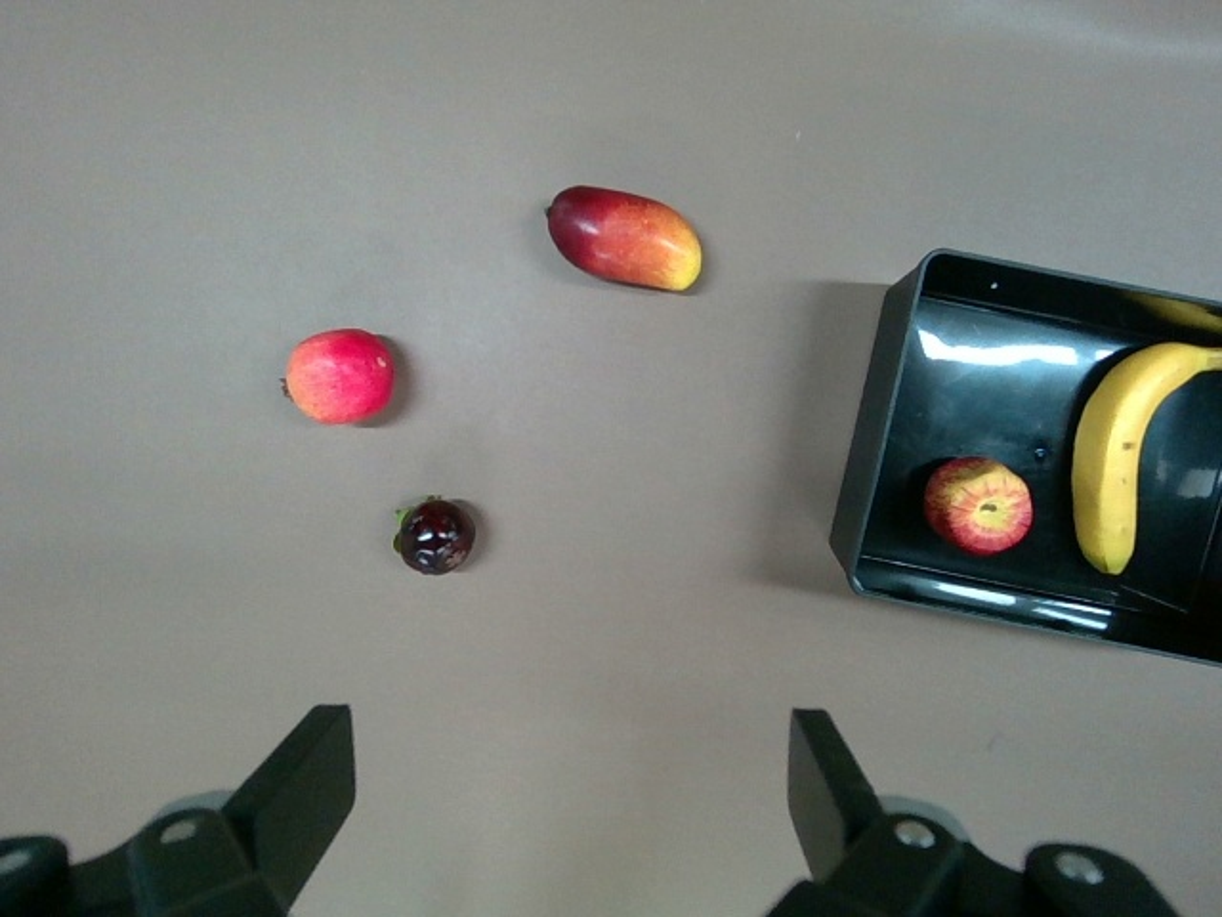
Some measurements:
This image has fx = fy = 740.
Q1. Does the apple have a width larger than 6 inches? Answer yes or no.
A1. no

